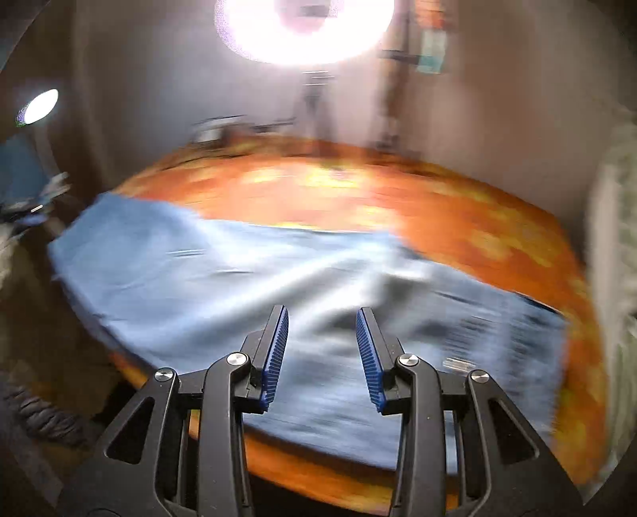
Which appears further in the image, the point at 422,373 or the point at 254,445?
the point at 254,445

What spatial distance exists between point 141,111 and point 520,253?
1199 millimetres

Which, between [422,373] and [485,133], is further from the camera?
[485,133]

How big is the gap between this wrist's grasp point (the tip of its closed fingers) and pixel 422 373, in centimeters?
7.0

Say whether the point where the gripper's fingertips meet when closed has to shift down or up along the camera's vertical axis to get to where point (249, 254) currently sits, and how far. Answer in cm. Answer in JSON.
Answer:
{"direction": "up", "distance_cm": 3.4}

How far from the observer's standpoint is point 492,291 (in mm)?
208

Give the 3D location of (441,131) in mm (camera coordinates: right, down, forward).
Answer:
(287, -287, 480)

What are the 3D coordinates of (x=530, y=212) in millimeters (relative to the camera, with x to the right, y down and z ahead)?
(518, -98, 437)

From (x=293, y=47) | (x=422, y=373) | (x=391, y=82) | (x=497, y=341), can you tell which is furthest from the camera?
(x=391, y=82)

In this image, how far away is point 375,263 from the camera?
0.247 metres

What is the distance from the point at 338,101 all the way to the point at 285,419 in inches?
24.34

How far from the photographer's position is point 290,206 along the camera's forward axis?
41.0 centimetres

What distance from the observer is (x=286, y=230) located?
0.992ft

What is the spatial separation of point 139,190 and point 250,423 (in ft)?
2.107

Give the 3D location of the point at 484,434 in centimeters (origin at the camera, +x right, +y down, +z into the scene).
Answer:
(4.2, 4.6, 3.9)

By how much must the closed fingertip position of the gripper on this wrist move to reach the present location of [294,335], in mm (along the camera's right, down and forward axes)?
(-22, 31, 67)

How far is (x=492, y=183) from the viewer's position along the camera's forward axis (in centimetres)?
49.9

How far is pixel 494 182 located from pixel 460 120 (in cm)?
18.1

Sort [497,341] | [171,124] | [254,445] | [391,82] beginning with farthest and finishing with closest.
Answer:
[171,124] > [391,82] > [497,341] > [254,445]

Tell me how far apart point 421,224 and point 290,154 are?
354mm

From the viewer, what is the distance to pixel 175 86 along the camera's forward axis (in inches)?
21.69

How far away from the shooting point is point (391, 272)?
0.794 ft

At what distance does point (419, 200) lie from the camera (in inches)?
16.53

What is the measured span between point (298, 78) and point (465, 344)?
61.2 cm

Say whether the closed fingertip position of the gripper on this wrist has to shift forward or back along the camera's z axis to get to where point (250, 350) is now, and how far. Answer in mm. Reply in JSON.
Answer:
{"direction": "back", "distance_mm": 49}

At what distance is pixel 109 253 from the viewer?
25.1 centimetres
